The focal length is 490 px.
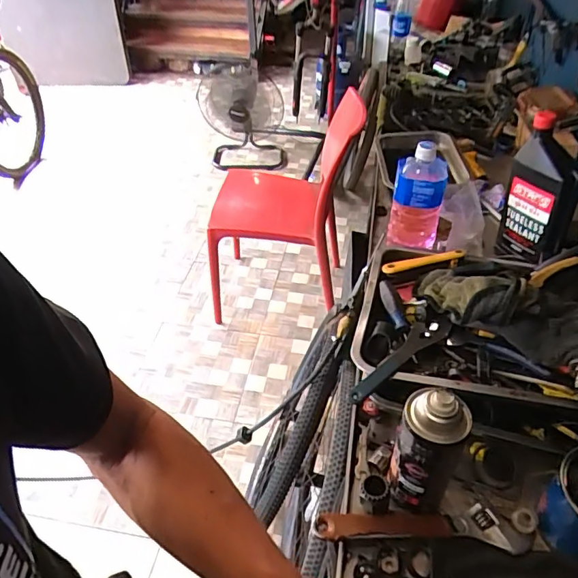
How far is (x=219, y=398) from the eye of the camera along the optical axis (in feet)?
5.58

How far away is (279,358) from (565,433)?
1.33m

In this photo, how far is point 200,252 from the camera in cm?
226.1

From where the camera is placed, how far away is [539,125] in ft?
2.45

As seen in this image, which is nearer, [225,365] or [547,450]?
[547,450]

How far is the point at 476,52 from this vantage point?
4.991ft

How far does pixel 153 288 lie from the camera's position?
214.9 cm

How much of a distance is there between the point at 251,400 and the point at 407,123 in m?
1.01

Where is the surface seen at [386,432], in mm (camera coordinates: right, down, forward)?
(128, 188, 650)

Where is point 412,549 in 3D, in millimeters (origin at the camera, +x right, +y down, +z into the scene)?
(134, 281, 535)

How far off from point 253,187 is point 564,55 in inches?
44.56

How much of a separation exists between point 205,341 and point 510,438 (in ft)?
4.61

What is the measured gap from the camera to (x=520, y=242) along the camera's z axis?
0.86 meters

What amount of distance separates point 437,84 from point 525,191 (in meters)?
0.84

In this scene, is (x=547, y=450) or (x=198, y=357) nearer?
(x=547, y=450)

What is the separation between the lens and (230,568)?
0.36m

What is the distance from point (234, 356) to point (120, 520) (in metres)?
0.64

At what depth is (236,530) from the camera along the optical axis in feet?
1.24

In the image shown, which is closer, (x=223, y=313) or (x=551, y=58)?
(x=551, y=58)

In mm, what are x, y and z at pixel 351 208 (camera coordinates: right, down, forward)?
(332, -426, 2631)

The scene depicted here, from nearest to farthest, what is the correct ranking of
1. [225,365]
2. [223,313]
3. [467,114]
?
[467,114], [225,365], [223,313]

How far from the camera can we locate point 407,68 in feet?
5.16

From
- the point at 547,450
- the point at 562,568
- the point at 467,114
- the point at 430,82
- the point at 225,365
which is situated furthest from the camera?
the point at 225,365
